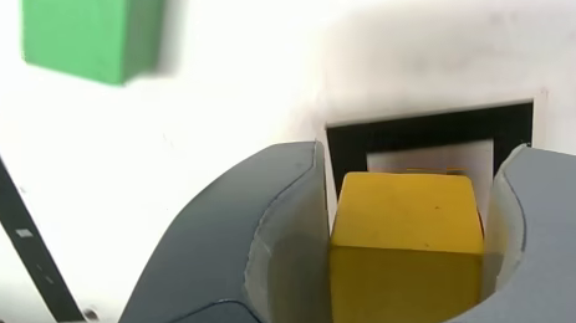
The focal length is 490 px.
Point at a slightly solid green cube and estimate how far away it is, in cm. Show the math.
Pixel: (93, 10)
Endpoints: (23, 9), (162, 26)
Apparent size = sqrt((162 - 23)^2 + (26 - 9)^2) = 140 px
Real size ≈ 5.5 cm
Depth = focal length * real size / apparent size = 490 * 5.5 / 140 = 19.2 cm
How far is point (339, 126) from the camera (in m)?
0.235
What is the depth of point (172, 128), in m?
0.239
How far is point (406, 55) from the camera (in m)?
0.217
